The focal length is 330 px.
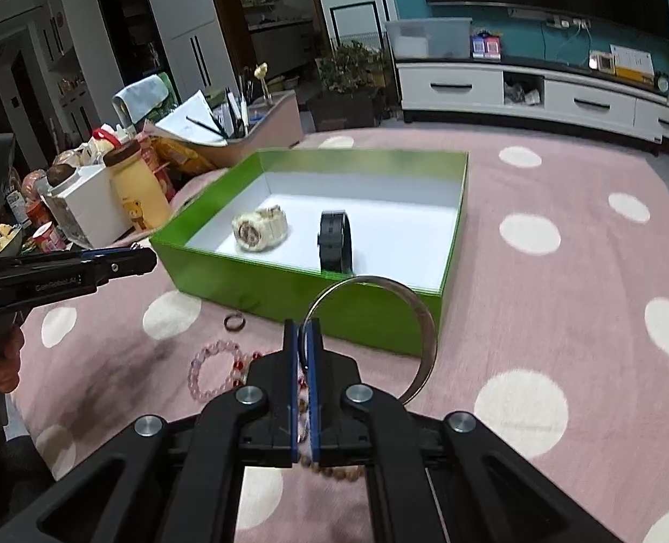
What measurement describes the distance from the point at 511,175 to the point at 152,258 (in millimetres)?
441

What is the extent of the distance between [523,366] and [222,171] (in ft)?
1.692

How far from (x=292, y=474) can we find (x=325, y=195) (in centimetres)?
33.1

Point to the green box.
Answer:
(309, 293)

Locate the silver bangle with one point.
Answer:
(395,320)

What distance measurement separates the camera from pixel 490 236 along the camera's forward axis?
1.054 ft

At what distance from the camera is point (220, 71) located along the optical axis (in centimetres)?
233.0

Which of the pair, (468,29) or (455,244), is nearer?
(455,244)

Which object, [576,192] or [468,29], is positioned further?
[468,29]

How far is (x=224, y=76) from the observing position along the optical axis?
2.358 meters

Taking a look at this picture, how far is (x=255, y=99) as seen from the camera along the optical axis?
58.5 cm

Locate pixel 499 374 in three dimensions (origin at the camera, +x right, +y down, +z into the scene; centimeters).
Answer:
(12.0, 7.6, 21.2)

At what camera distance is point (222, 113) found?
0.529 m

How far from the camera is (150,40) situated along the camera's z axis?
3.039m

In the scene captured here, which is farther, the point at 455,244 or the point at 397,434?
the point at 455,244

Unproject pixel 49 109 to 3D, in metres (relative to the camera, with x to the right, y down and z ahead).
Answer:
(-3.847, -2.144, 2.845)

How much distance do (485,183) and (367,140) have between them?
0.791 ft

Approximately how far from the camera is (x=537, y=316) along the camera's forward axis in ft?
0.782

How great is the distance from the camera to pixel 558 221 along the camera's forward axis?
316 mm
